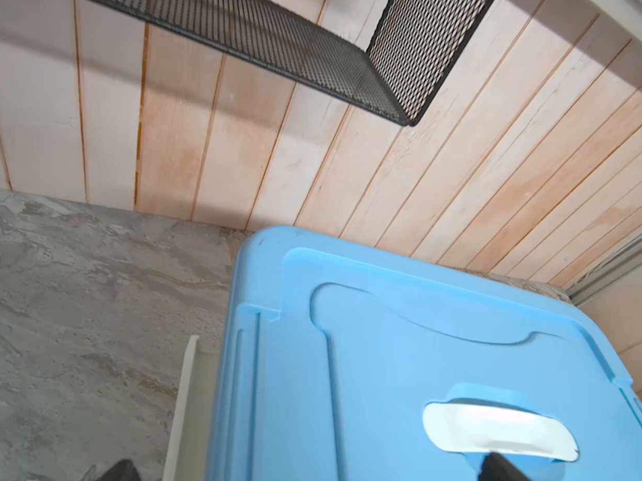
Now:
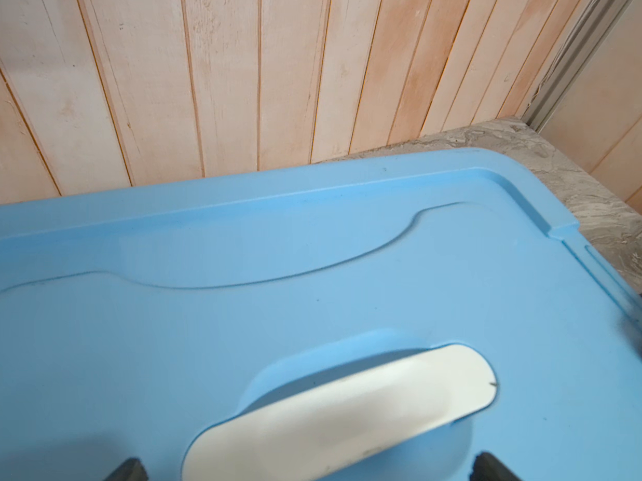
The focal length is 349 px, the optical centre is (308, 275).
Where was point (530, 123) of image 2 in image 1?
[572, 298]
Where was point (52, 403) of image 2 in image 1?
[376, 357]
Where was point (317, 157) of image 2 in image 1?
[414, 256]
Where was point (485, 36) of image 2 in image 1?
[563, 225]
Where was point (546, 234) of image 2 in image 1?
[610, 379]
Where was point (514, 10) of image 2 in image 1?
[589, 216]
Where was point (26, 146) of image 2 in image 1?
[257, 174]
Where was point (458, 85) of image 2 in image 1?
[531, 249]
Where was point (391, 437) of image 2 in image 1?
[537, 451]
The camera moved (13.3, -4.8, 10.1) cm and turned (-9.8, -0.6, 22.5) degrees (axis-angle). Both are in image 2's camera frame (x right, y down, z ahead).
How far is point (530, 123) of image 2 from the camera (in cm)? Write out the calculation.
Same point in image 1: (572, 298)
Lens distortion: small, but non-square pixels can throw off triangulation
Depth by eye: about 66.0 cm
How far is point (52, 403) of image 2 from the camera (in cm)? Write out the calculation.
Same point in image 1: (376, 357)
Lens distortion: small, but non-square pixels can throw off triangulation
Depth by eye: about 11.2 cm
